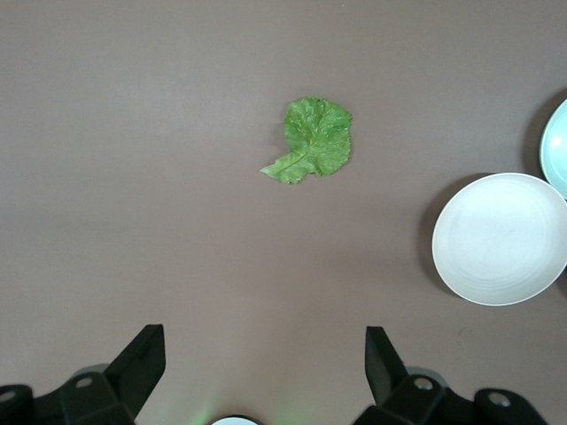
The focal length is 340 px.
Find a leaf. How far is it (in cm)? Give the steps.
Location: (317, 124)
Endpoints: (296, 182), (331, 103)
Span in pixels = √((331 − 296)² + (182 − 103)²) = 86 px
Actual span ≈ 14.1 cm
Depth = focal length × actual span / span in pixels = 340 × 14.1 / 86 = 55.7 cm
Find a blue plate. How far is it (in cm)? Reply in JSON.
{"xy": [554, 141], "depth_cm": 53.8}
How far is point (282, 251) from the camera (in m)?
0.61
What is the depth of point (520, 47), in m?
0.53
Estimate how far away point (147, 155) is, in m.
0.60
